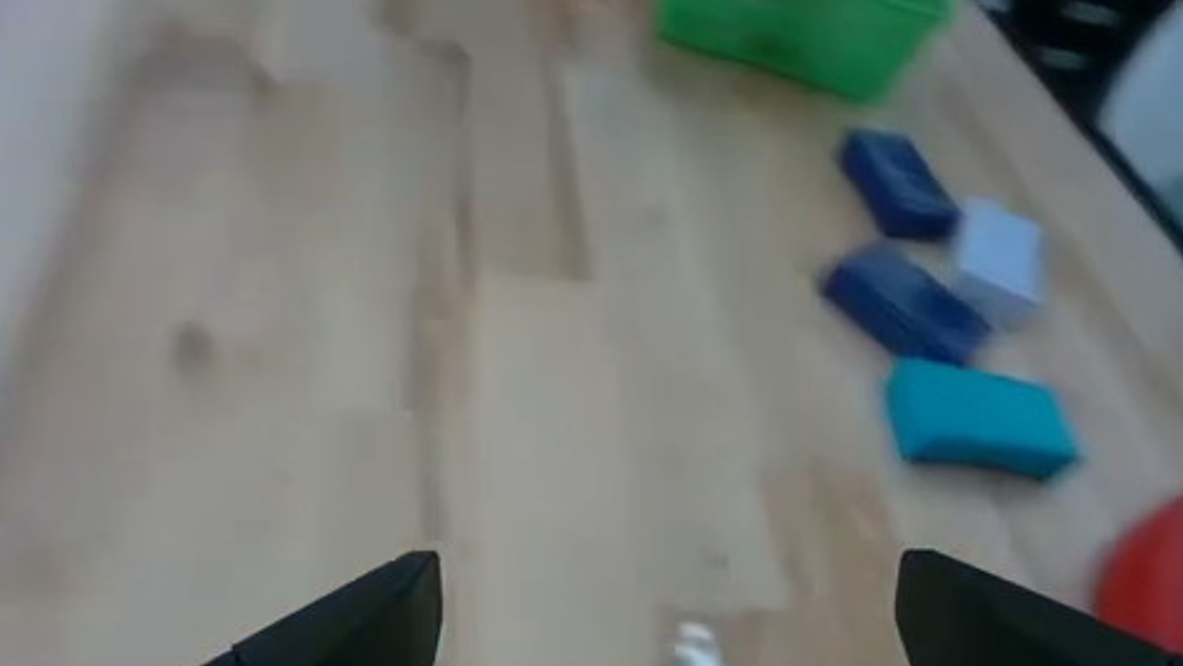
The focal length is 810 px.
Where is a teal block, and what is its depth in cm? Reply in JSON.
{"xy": [976, 419], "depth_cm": 26.2}
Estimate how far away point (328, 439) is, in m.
0.22
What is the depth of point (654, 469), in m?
0.24
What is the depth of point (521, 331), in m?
0.26
